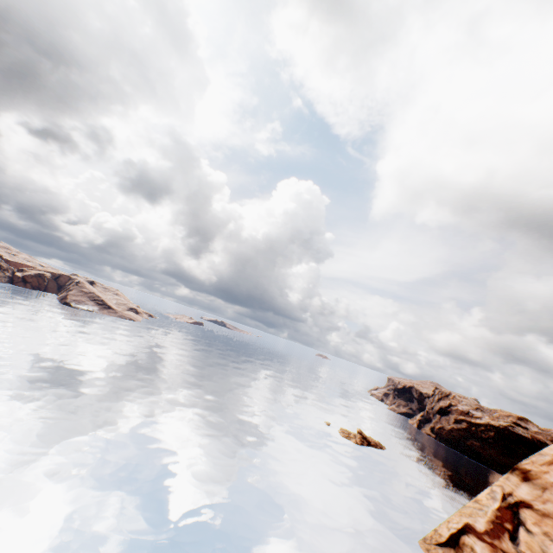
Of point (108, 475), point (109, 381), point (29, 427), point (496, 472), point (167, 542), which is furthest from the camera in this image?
point (496, 472)

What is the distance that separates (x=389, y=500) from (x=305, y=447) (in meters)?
14.1

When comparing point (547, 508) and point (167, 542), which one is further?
point (547, 508)

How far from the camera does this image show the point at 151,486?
26453 mm

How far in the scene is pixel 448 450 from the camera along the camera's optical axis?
256ft

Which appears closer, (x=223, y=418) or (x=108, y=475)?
(x=108, y=475)

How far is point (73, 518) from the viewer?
67.4 ft

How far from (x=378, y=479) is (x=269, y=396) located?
3381 cm

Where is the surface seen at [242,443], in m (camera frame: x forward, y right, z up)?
(41.00, -5.06, -24.79)

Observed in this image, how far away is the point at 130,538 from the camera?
20.4 m

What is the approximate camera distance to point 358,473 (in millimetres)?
43906

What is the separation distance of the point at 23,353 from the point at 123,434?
2921 cm

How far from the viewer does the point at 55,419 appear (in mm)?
31859

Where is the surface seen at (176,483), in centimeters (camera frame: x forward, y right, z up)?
(2797, -1009, -2093)

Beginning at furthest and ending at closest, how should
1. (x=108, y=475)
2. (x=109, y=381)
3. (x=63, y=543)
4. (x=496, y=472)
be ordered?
(x=496, y=472) → (x=109, y=381) → (x=108, y=475) → (x=63, y=543)

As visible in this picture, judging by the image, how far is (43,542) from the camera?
18156 millimetres

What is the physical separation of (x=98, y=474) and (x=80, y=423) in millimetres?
9697

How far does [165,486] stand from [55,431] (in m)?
13.7

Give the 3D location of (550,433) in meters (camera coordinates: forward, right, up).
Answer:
(66.44, 65.92, -37.68)

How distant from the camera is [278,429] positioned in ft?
168

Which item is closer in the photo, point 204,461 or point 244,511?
point 244,511

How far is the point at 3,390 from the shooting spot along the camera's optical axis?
3441cm

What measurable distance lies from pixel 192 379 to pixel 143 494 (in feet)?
133
